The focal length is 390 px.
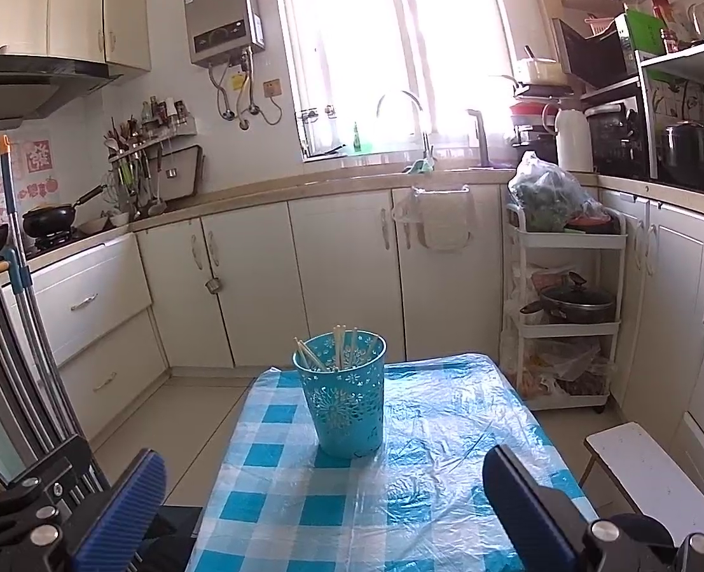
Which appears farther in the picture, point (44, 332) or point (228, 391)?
point (228, 391)

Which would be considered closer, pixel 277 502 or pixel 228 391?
pixel 277 502

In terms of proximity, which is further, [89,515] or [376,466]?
[376,466]

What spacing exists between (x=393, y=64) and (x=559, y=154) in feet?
3.002

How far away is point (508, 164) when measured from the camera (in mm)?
1673

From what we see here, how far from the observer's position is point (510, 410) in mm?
585

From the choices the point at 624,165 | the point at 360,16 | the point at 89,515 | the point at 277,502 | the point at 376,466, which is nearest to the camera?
the point at 89,515

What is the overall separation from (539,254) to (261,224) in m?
0.981

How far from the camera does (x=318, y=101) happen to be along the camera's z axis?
178.5 cm

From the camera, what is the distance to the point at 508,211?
1.151m

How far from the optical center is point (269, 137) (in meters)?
1.815

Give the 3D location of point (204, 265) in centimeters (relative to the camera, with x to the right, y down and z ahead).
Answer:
(-58.3, -9.3, 148.3)

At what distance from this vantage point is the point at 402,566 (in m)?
0.336

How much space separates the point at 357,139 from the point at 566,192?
111.0cm

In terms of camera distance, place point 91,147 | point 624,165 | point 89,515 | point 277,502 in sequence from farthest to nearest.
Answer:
point 91,147 → point 624,165 → point 277,502 → point 89,515

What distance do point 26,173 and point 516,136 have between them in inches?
91.28

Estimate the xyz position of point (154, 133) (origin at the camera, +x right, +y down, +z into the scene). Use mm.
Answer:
(-1001, -841, 1759)

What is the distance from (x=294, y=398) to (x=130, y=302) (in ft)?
3.621

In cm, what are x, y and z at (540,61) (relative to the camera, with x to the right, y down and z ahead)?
(77.1, -94.0, 127.0)

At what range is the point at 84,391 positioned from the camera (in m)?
1.145

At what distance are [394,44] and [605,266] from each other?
1375 millimetres

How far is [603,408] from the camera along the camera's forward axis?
1103mm

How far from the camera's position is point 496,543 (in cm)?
34.3
